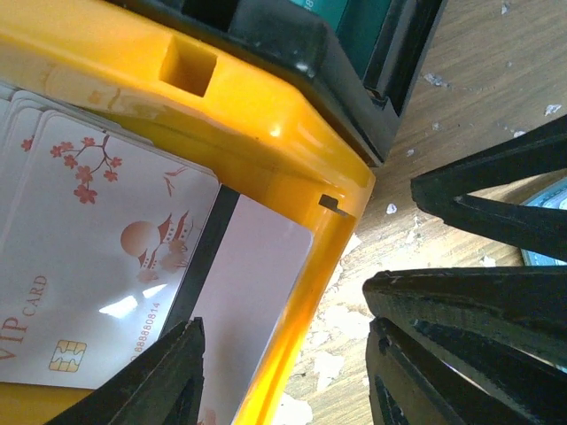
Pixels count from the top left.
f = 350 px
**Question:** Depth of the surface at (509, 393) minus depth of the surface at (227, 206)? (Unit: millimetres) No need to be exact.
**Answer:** -35 mm

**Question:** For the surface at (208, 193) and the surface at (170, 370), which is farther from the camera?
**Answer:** The surface at (208, 193)

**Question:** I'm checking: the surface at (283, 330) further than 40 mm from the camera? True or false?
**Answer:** True

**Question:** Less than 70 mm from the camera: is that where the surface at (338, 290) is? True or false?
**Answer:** False

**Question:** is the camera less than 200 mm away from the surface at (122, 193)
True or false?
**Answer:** True

